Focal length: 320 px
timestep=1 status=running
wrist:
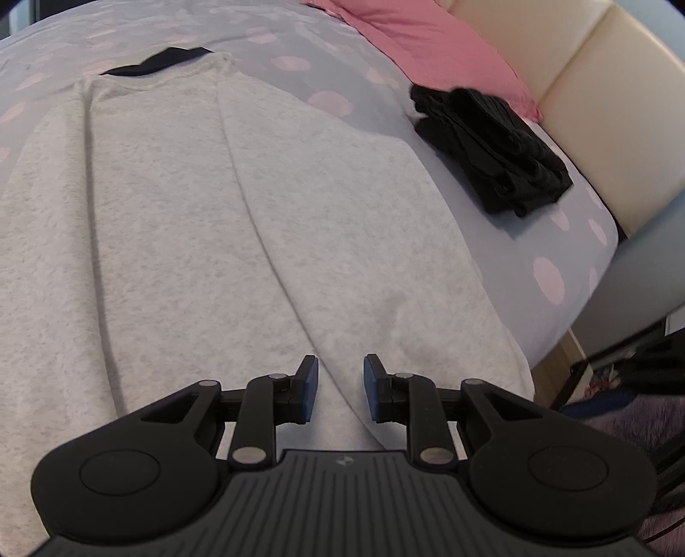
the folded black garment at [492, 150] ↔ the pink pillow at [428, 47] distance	46 centimetres
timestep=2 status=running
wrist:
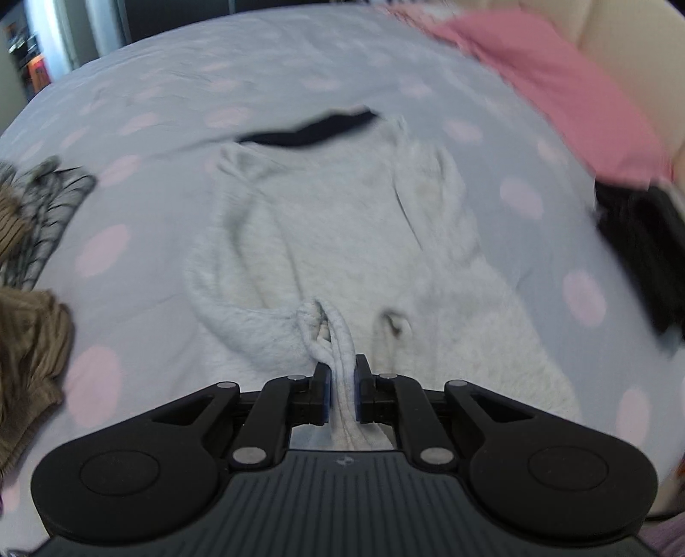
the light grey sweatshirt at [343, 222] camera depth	31 centimetres
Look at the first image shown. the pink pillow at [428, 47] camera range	60 centimetres
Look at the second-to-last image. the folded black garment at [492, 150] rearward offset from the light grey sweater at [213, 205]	12 centimetres
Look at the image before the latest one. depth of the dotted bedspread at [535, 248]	40 centimetres
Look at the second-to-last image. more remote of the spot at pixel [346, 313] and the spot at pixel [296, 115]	The spot at pixel [296, 115]
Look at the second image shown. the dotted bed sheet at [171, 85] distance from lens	50 centimetres
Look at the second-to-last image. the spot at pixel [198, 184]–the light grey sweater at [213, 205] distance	3 centimetres
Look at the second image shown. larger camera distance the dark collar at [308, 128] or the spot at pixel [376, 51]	The spot at pixel [376, 51]
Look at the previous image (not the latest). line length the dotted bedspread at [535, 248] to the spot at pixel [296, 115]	37 centimetres
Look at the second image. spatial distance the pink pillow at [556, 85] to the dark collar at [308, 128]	64 centimetres
